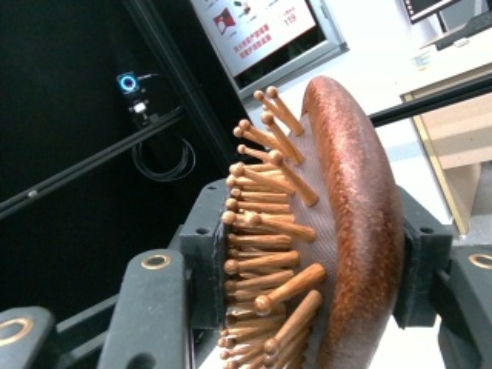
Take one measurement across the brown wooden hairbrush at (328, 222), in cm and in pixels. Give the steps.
Actual size ≈ 4.5 cm
Opposite edges: (223, 222), (402, 222)
Apparent size = 402 − 223 = 179 px
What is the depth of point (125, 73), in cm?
132.0
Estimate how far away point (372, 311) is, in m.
0.066
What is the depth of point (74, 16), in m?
1.218
